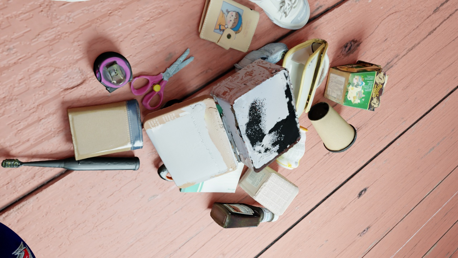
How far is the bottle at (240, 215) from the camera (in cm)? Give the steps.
Edge pixels: (210, 214), (278, 217)
Real size parallel to the image plane ~ 16.9 cm
Size in pixels = sqrt((278 - 210)**2 + (217 - 214)**2) = 68 px
Focal length ~ 330 px
Depth = focal length * real size / size in pixels = 330 * 16.9 / 68 = 82.0 cm
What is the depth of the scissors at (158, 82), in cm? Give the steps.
Edge pixels: (131, 92), (194, 58)
Real size parallel to the image plane ~ 12.7 cm
Size in pixels = sqrt((194 - 131)**2 + (92 - 58)**2) = 72 px
Depth = focal length * real size / size in pixels = 330 * 12.7 / 72 = 58.2 cm
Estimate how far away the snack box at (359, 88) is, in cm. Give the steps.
Edge pixels: (327, 78), (384, 90)
Real size parallel to the image plane ~ 14.5 cm
Size in pixels = sqrt((384 - 327)**2 + (90 - 78)**2) = 58 px
Depth = focal length * real size / size in pixels = 330 * 14.5 / 58 = 82.5 cm
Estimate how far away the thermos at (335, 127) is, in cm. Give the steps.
Edge pixels: (309, 109), (350, 146)
Real size parallel to the image plane ~ 14.3 cm
Size in pixels = sqrt((350 - 309)**2 + (146 - 109)**2) = 55 px
Depth = focal length * real size / size in pixels = 330 * 14.3 / 55 = 85.8 cm
